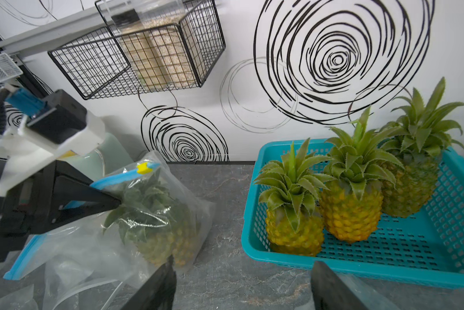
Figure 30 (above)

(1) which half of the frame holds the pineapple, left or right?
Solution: Right.
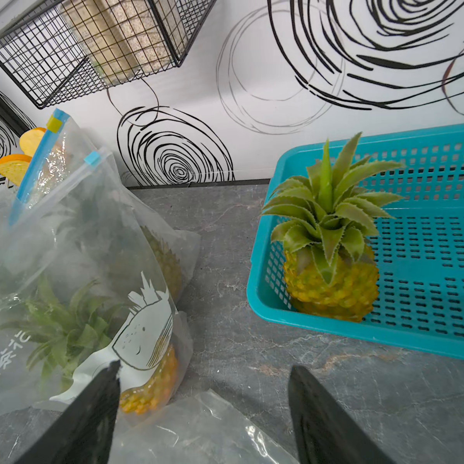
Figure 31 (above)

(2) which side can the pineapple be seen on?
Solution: Right.
